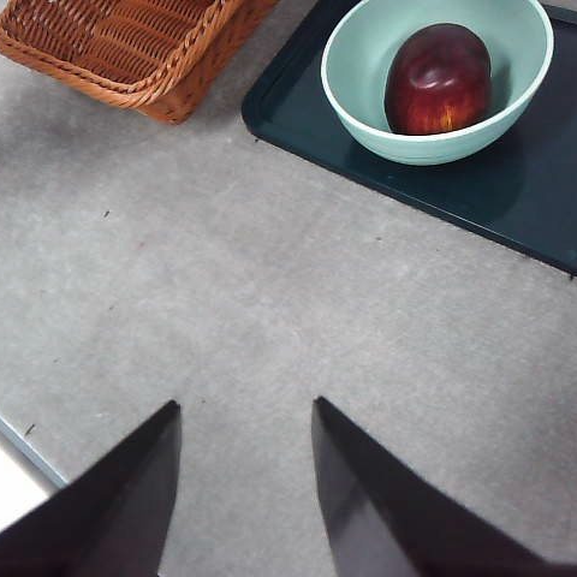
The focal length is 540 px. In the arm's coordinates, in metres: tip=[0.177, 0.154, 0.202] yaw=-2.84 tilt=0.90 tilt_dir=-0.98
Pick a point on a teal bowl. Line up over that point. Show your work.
Teal bowl: at (361, 66)
Spot straight below the gripper: (362, 503)
Error right in the image ≈ 0.028 m
Error up in the image ≈ 0.253 m
Image right, in the arm's axes = (cos(yaw), sin(yaw)) = (cos(-2.84), sin(-2.84)) = (-0.955, -0.297)
Image up, in the arm's axes = (-sin(yaw), cos(yaw)) = (0.297, -0.955)
Move = error right × image right + error up × image up = 0.028 × (-0.955, -0.297) + 0.253 × (0.297, -0.955) = (0.048, -0.250) m
Goal = tip + move = (0.177, 0.154) + (0.048, -0.250) = (0.225, -0.096) m
Length of the move = √(0.048² + (-0.250)²) = 0.255 m
Lined up to begin with (within 0.02 m)? 0.255 ≥ 0.02, so no
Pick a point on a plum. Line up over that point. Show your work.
Plum: at (439, 81)
Spot straight below the gripper: (362, 503)
Error right in the image ≈ 0.068 m
Error up in the image ≈ 0.203 m
Image right, in the arm's axes = (cos(yaw), sin(yaw)) = (cos(-2.84), sin(-2.84)) = (-0.955, -0.297)
Image up, in the arm's axes = (-sin(yaw), cos(yaw)) = (0.297, -0.955)
Move = error right × image right + error up × image up = 0.068 × (-0.955, -0.297) + 0.203 × (0.297, -0.955) = (-0.005, -0.214) m
Goal = tip + move = (0.177, 0.154) + (-0.005, -0.214) = (0.172, -0.060) m
Length of the move = √((-0.005)² + (-0.214)²) = 0.214 m
Lined up to begin with (within 0.02 m)? 0.214 ≥ 0.02, so no
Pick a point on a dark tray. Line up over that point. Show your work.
Dark tray: at (528, 198)
Spot straight below the gripper: (362, 503)
Error right in the image ≈ 0.107 m
Error up in the image ≈ 0.156 m
Image right, in the arm's axes = (cos(yaw), sin(yaw)) = (cos(-2.84), sin(-2.84)) = (-0.955, -0.297)
Image up, in the arm's axes = (-sin(yaw), cos(yaw)) = (0.297, -0.955)
Move = error right × image right + error up × image up = 0.107 × (-0.955, -0.297) + 0.156 × (0.297, -0.955) = (-0.056, -0.181) m
Goal = tip + move = (0.177, 0.154) + (-0.056, -0.181) = (0.121, -0.027) m
Length of the move = √((-0.056)² + (-0.181)²) = 0.189 m
Lined up to begin with (within 0.02 m)? 0.189 ≥ 0.02, so no
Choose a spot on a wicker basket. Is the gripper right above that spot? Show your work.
Wicker basket: at (140, 48)
Spot straight below the gripper: (362, 503)
Error right in the image ≈ -0.145 m
Error up in the image ≈ 0.350 m
Image right, in the arm's axes = (cos(yaw), sin(yaw)) = (cos(-2.84), sin(-2.84)) = (-0.955, -0.297)
Image up, in the arm's axes = (-sin(yaw), cos(yaw)) = (0.297, -0.955)
Move = error right × image right + error up × image up = -0.145 × (-0.955, -0.297) + 0.350 × (0.297, -0.955) = (0.242, -0.291) m
Goal = tip + move = (0.177, 0.154) + (0.242, -0.291) = (0.419, -0.137) m
Length of the move = √(0.242² + (-0.291)²) = 0.378 m
Lined up (within 0.02 m)? 0.378 ≥ 0.02, so no
